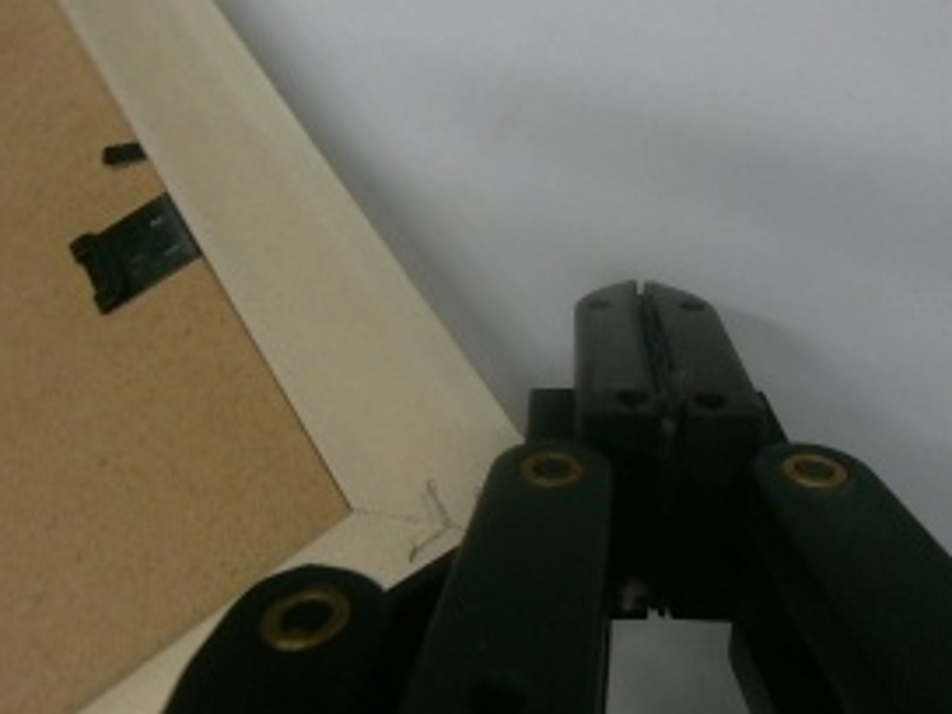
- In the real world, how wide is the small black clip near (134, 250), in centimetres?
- It's about 2.0 centimetres across.
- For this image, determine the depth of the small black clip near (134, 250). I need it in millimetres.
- 139 millimetres.
